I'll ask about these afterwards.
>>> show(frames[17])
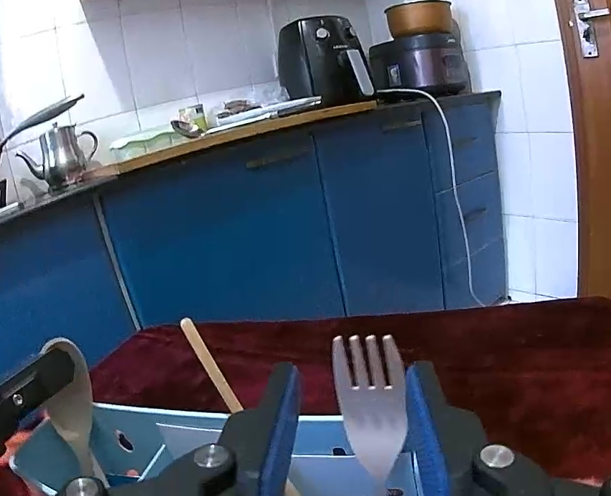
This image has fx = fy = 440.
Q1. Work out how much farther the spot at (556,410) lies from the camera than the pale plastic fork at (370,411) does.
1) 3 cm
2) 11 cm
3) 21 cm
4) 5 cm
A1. 2

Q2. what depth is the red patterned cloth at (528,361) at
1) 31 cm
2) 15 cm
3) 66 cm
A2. 1

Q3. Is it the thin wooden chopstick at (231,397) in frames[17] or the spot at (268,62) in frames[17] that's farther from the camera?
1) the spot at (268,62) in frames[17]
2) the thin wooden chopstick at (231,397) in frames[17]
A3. 1

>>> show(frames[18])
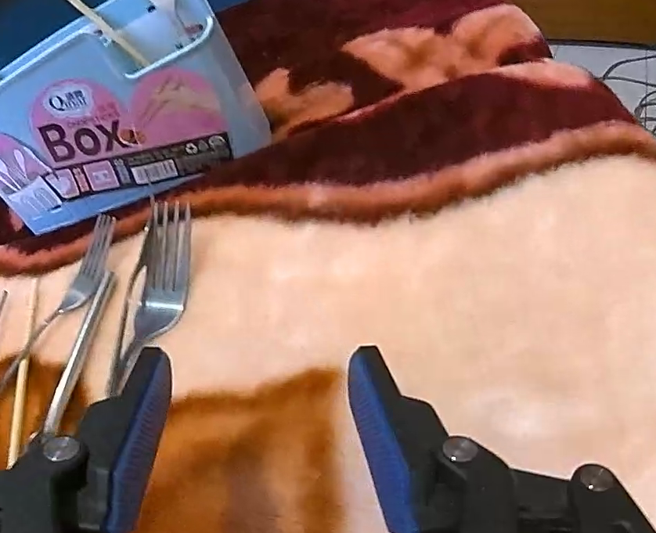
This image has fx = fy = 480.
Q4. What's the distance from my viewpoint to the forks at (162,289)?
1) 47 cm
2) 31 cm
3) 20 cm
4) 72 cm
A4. 3

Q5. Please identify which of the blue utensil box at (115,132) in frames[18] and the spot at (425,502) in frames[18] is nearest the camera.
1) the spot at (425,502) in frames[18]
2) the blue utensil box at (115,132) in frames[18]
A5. 1

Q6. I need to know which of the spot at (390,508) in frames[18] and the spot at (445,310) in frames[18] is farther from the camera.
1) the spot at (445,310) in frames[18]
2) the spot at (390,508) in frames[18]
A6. 1

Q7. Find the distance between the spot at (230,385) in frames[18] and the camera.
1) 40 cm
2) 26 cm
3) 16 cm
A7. 3

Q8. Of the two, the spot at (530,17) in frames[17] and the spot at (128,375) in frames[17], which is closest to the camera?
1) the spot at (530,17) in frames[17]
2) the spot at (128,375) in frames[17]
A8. 2

